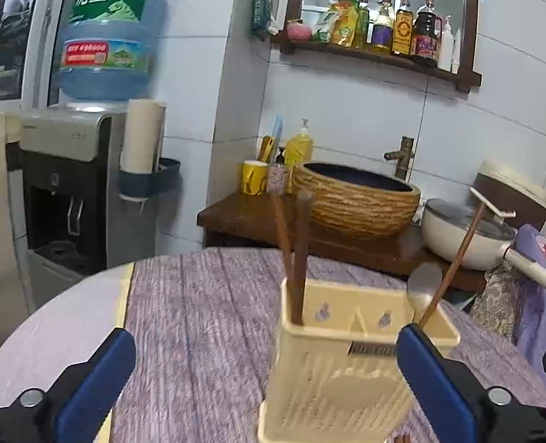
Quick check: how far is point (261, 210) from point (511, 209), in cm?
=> ~78.9 centimeters
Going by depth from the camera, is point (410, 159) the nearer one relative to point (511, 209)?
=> No
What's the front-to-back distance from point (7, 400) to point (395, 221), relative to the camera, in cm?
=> ~61.0 centimeters
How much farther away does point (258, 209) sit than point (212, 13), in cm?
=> ~20.8 centimeters
